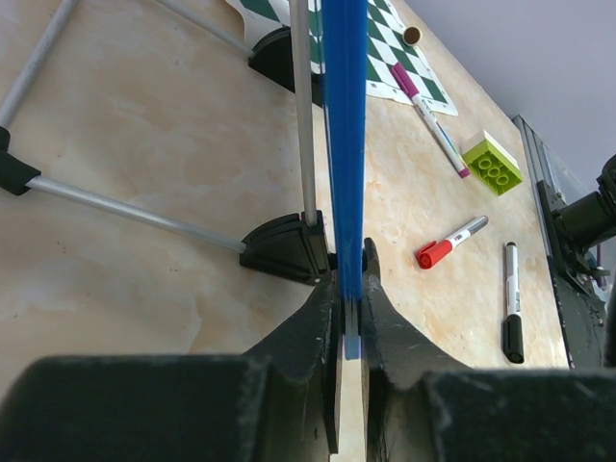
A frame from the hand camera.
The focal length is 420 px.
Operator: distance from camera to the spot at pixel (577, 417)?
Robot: About 29 mm.
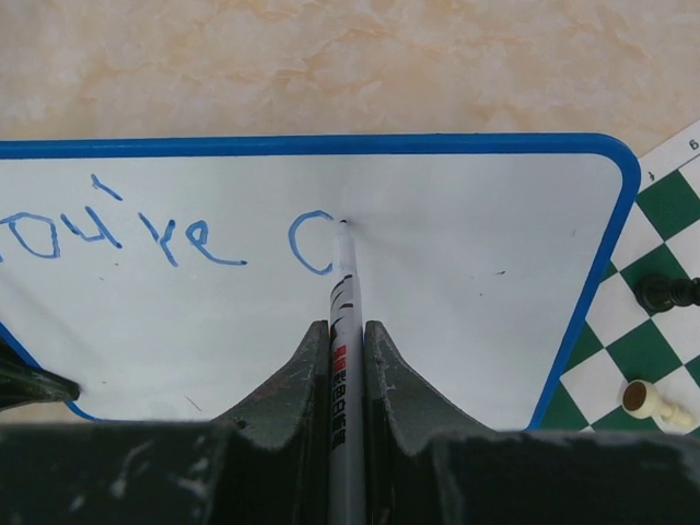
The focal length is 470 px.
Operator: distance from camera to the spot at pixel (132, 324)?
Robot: About 243 mm.
